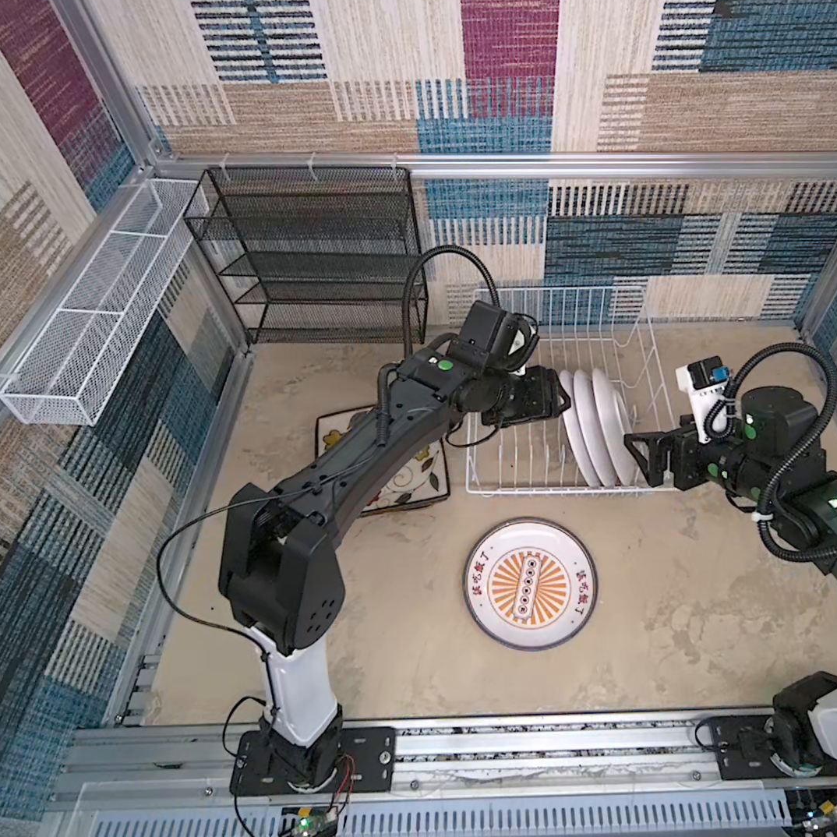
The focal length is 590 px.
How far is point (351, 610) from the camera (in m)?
0.876
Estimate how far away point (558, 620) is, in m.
0.853
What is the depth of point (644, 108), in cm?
91.0
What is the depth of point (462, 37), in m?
0.821
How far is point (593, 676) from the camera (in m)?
0.814
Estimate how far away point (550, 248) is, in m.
1.125
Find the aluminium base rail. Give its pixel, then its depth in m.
(626, 778), 0.742 m
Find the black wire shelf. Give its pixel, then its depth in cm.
(304, 255), 111.3 cm
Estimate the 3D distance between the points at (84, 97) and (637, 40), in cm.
76.9
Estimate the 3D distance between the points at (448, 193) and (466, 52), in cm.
23.9
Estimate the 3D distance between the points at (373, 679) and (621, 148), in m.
0.888
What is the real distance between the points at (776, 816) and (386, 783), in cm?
47.4
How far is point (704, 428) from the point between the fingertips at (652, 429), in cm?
11.7
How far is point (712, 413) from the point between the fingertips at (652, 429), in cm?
12.5
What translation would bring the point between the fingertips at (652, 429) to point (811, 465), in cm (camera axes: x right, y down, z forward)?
10.2, 2.0, -20.1
